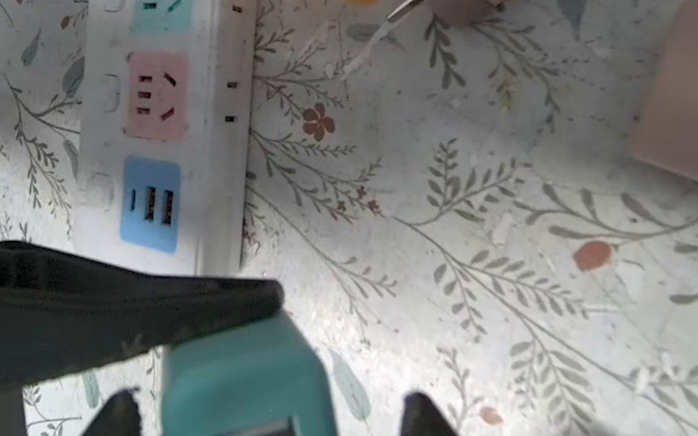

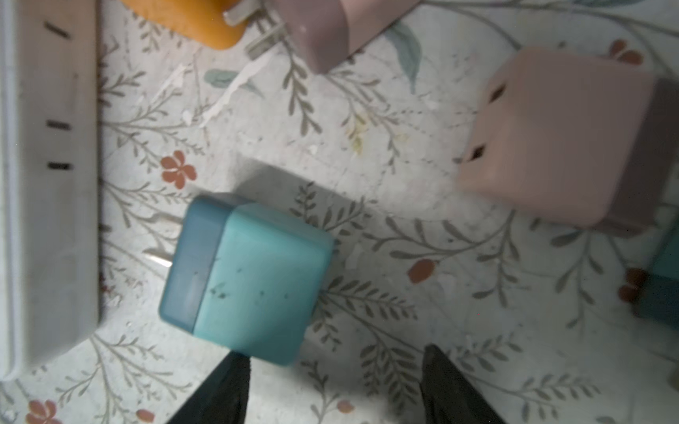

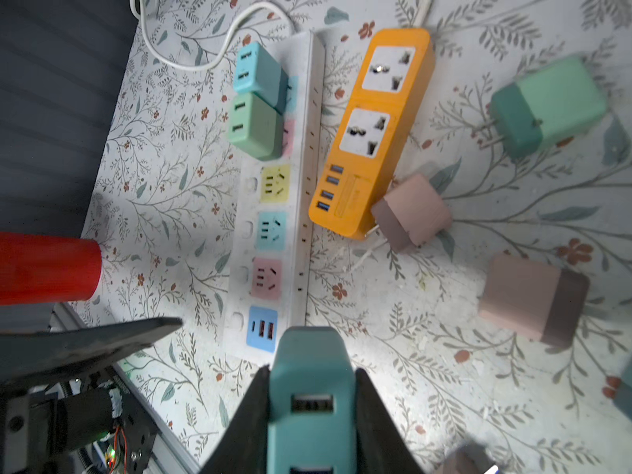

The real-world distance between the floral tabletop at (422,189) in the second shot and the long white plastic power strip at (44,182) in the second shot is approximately 13 centimeters.
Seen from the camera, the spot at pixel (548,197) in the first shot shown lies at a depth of 19 centimeters.
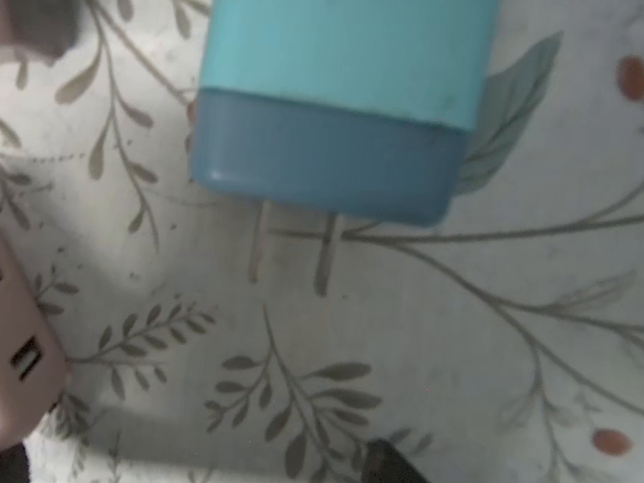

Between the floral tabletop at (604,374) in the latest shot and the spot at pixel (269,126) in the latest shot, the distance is 9 centimeters.
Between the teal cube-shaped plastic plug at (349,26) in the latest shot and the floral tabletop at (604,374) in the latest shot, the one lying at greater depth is the floral tabletop.
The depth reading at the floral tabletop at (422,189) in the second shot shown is 10 centimeters.
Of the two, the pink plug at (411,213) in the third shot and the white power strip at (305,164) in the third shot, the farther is the white power strip.
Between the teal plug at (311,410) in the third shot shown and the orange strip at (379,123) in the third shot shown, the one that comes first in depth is the teal plug.
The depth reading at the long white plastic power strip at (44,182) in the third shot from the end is 9 centimeters.
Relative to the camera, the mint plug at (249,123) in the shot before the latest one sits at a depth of 22 centimeters.
